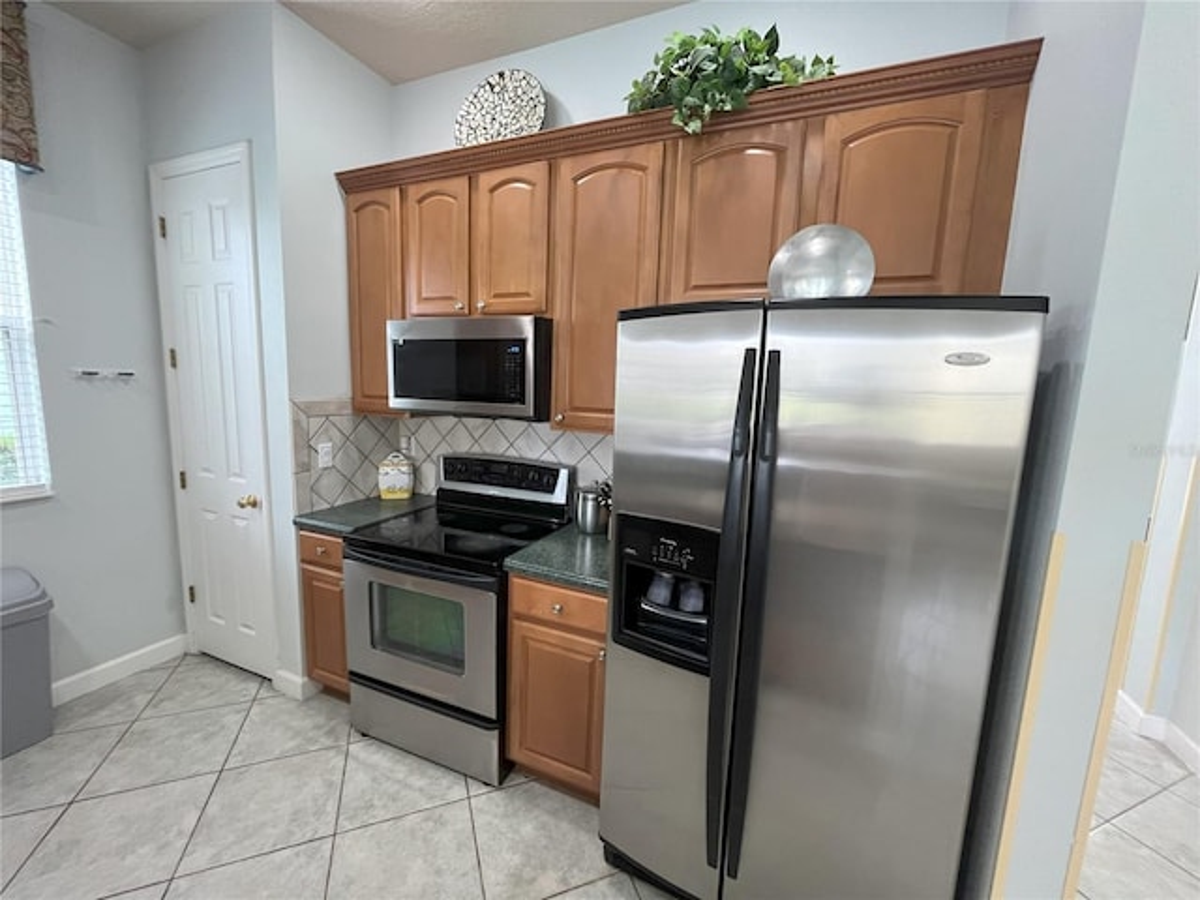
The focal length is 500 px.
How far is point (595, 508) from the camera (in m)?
2.076
